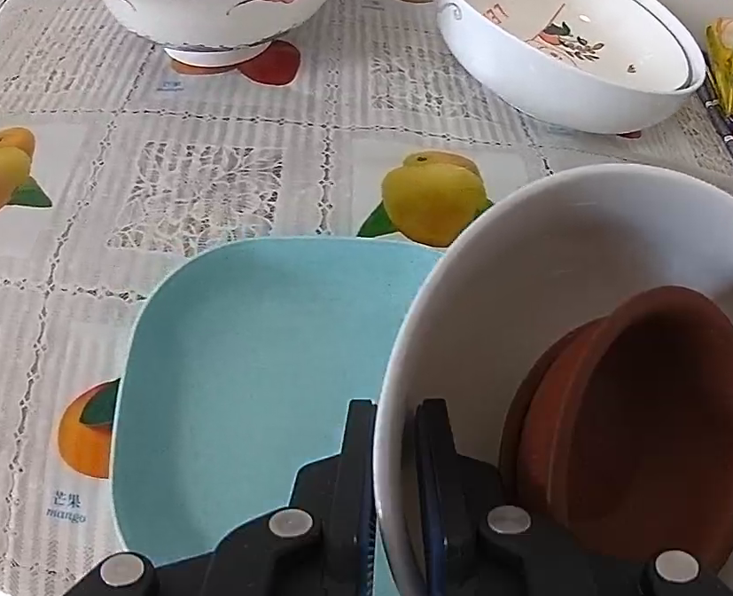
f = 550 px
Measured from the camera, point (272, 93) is 0.31 m away.
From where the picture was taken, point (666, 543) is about 0.10 m away.
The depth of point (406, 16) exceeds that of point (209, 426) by 0.18 m.
